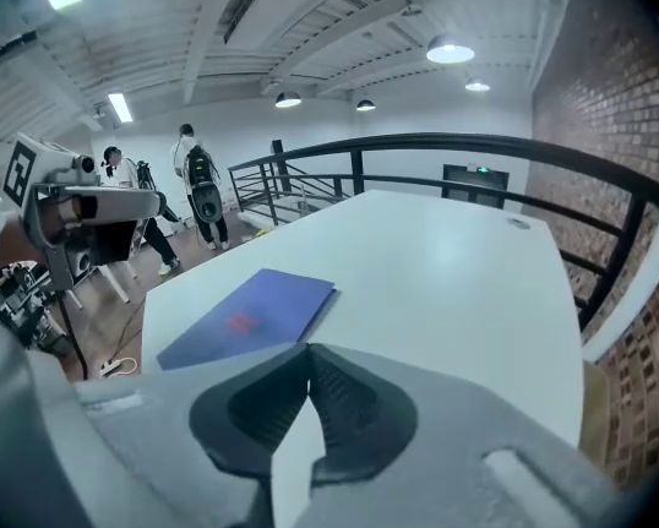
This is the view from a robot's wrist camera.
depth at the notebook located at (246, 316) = 0.22 meters
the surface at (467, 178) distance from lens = 4.54 meters
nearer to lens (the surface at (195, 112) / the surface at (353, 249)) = the surface at (353, 249)
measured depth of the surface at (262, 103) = 3.50 meters
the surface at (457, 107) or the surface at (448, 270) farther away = the surface at (457, 107)
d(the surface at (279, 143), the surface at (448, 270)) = 3.97 meters
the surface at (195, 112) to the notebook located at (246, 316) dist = 4.95 meters
